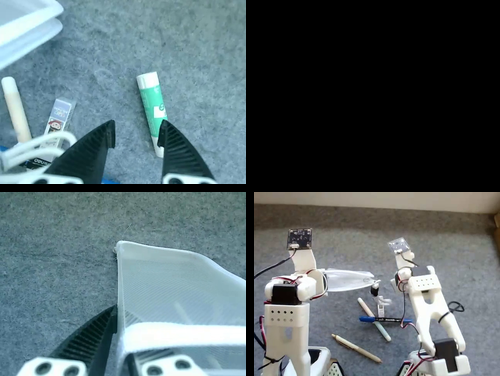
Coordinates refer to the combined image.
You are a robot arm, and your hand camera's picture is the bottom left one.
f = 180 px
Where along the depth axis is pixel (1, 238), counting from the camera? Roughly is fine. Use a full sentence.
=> The distance between the lens and pixel (1, 238) is 28 centimetres.
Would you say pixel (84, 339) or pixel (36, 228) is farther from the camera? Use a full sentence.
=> Between pixel (84, 339) and pixel (36, 228), the greater distance from the camera belongs to pixel (36, 228).
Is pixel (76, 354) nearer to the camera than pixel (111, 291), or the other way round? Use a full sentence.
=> Pixel (111, 291) and pixel (76, 354) differ in depth, and the closer of them is pixel (76, 354).
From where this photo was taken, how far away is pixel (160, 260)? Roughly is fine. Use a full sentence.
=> The distance between the lens and pixel (160, 260) is 26 centimetres.
